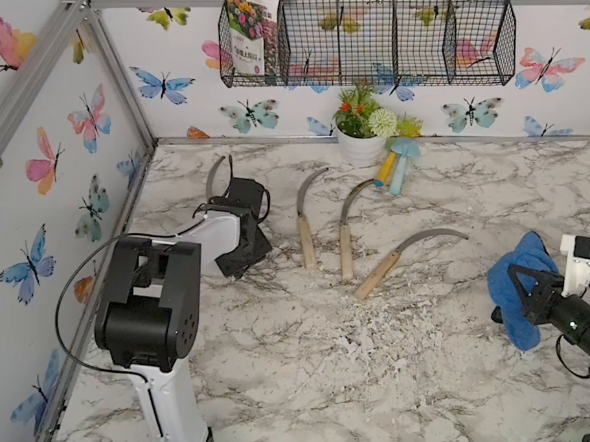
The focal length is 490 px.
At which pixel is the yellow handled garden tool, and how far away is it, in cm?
(386, 167), 115.4 cm
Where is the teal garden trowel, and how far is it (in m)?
(405, 146), 1.191 m
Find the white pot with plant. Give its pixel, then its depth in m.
(364, 129), 1.071 m
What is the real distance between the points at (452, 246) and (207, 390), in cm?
54.9
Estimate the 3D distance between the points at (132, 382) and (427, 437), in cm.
48.4
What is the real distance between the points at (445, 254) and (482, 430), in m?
0.340
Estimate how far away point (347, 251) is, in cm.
100.6
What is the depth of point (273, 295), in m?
0.964
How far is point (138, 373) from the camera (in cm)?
53.8
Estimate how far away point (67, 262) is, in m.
0.918
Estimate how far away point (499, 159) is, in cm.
119.8
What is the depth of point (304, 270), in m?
0.996
